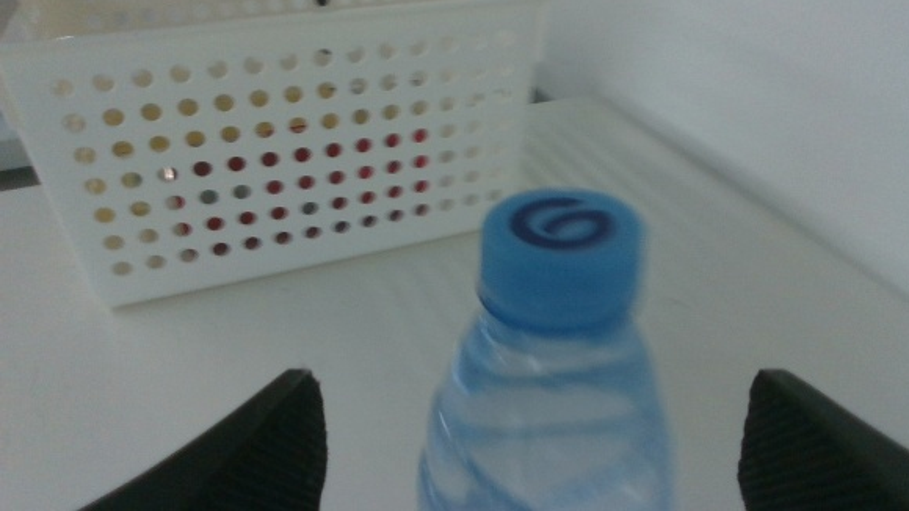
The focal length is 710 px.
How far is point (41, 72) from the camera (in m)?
0.280
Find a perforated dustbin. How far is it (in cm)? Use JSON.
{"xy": [267, 119], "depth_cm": 33.2}
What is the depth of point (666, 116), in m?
0.557
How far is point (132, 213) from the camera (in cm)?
33.1
